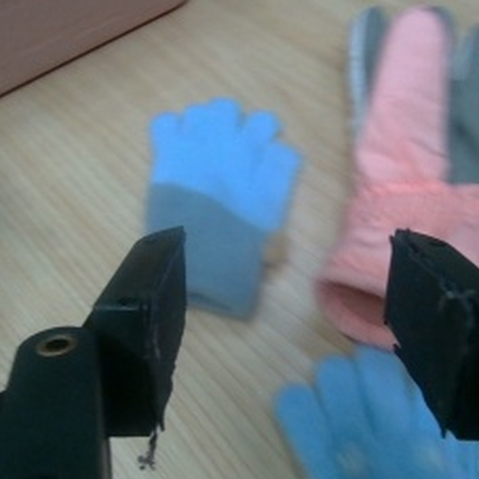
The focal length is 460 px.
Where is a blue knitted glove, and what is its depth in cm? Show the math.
Position in the image: (224, 167)
Edges: (150, 187), (283, 221)
Size in pixels = √((283 − 150)² + (221 − 187)²) = 137 px
True size ≈ 7.2 cm
Distance = focal length × true size / size in pixels = 460 × 7.2 / 137 = 24.2 cm
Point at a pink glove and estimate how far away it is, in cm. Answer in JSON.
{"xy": [406, 197], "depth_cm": 19.8}
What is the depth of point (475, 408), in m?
0.07
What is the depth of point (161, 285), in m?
0.08
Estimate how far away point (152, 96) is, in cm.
28.9
